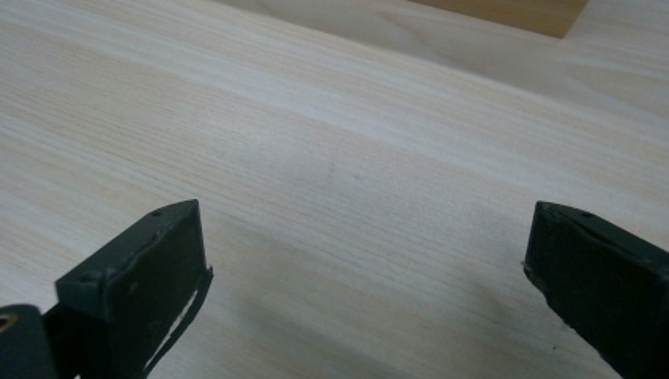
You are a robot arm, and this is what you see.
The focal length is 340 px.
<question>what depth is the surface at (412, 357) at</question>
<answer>About 102 mm.</answer>
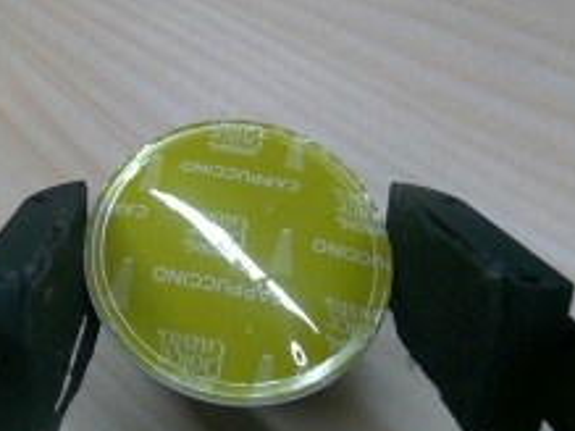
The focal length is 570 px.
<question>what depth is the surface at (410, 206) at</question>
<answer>About 93 mm.</answer>
